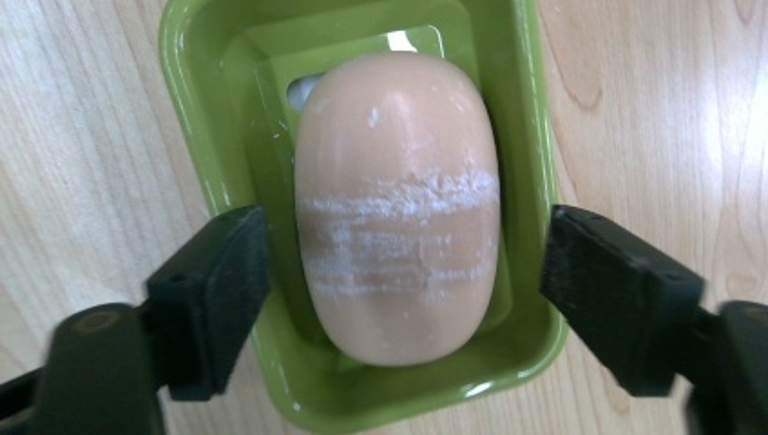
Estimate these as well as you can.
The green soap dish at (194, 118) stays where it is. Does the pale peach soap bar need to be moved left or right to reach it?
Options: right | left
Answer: left
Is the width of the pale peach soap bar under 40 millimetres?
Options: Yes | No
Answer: No
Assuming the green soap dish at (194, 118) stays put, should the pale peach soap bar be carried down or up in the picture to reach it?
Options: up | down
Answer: up
